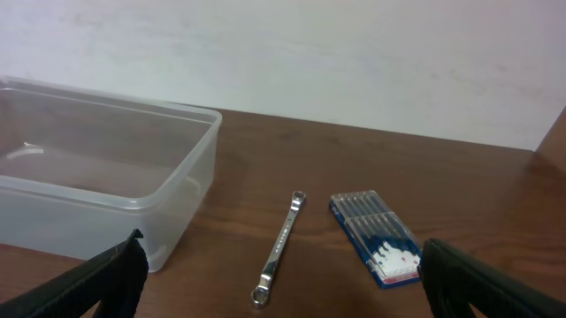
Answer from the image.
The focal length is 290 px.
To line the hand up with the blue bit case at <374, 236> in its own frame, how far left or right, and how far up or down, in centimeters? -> Right: 10.9 centimeters and down: 15.1 centimeters
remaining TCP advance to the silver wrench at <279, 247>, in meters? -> 0.172 meters
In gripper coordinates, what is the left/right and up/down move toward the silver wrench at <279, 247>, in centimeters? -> Left: 0.3 centimeters and down: 14.9 centimeters
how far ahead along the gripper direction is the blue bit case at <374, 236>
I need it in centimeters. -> 19.5 centimeters
